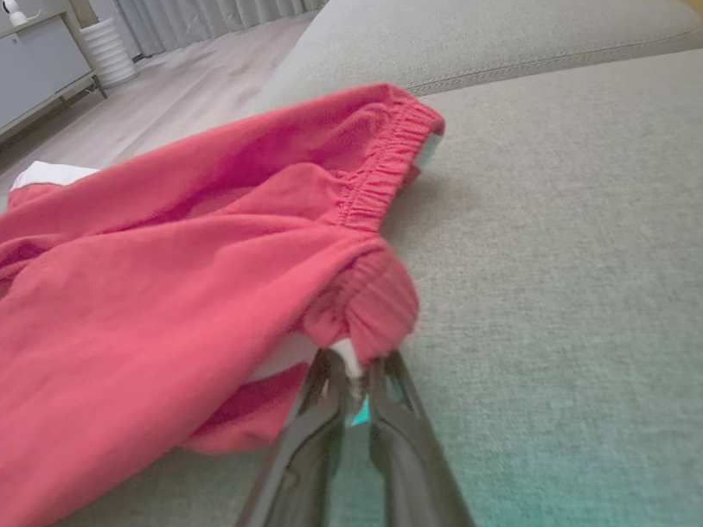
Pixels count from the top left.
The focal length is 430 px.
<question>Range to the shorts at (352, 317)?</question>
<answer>9.4 cm</answer>
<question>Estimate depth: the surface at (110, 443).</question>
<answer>10.4 cm</answer>
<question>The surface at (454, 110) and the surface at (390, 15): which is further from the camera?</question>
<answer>the surface at (390, 15)</answer>
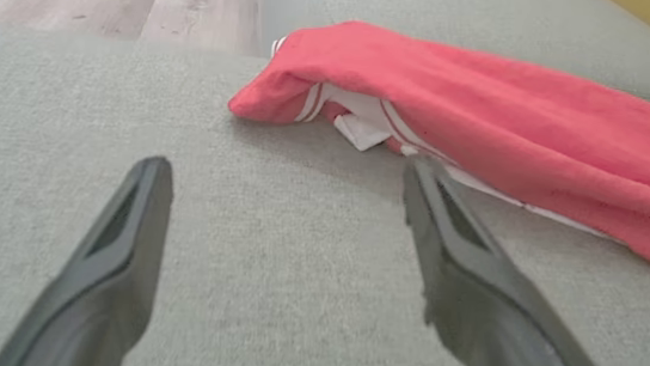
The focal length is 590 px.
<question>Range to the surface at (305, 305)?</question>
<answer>23.4 cm</answer>
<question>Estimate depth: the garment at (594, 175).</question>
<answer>29.2 cm</answer>
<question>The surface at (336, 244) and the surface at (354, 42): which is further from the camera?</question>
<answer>the surface at (354, 42)</answer>
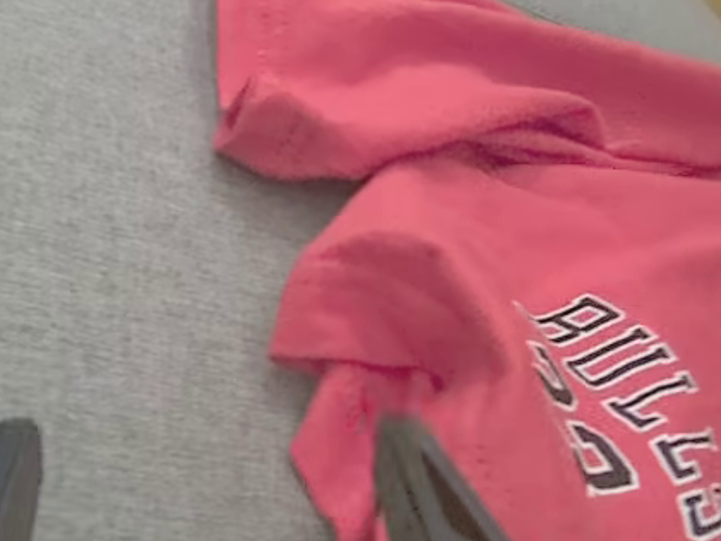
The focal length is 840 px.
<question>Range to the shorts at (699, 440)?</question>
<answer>17.8 cm</answer>
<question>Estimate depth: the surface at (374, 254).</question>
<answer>15.5 cm</answer>
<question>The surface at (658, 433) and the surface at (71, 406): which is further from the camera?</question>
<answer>the surface at (658, 433)</answer>
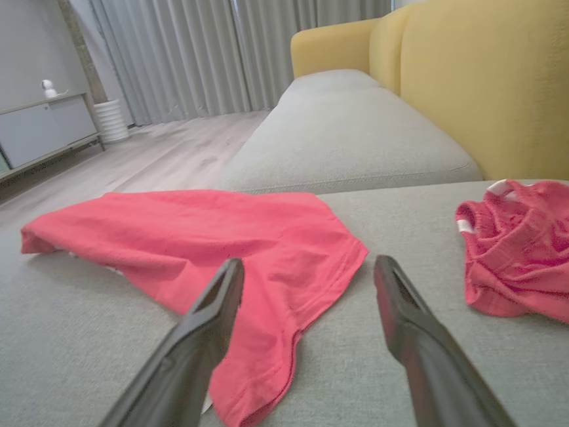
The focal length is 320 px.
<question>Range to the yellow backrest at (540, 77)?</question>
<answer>47.3 cm</answer>
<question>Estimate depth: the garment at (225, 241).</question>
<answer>31.8 cm</answer>
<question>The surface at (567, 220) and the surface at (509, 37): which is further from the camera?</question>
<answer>the surface at (509, 37)</answer>
